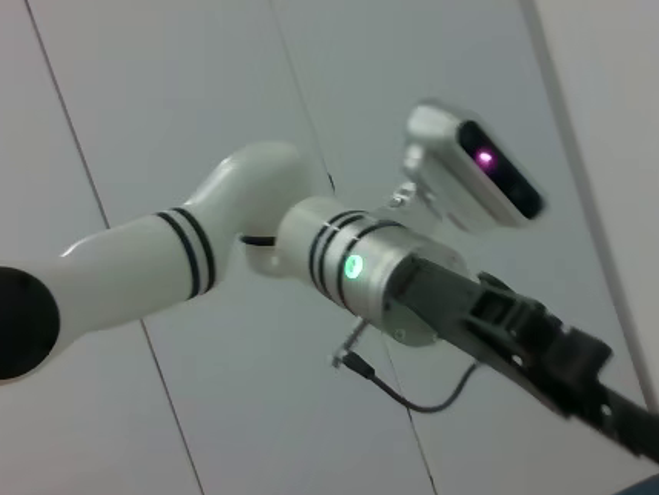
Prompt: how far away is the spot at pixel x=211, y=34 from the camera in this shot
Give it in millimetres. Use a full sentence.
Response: The range from the camera to the spot at pixel x=211, y=34 is 1460 mm.

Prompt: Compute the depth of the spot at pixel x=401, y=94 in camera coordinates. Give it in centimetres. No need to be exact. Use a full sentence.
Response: The camera is separated from the spot at pixel x=401, y=94 by 146 cm.

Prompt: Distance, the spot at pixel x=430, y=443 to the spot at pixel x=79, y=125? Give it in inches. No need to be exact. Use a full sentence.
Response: The distance separating the spot at pixel x=430, y=443 and the spot at pixel x=79, y=125 is roughly 30 in.

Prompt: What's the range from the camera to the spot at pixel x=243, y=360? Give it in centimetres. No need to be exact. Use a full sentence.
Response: Along the camera's viewing axis, the spot at pixel x=243, y=360 is 149 cm out.

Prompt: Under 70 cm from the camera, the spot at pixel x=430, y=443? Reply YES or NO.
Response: NO

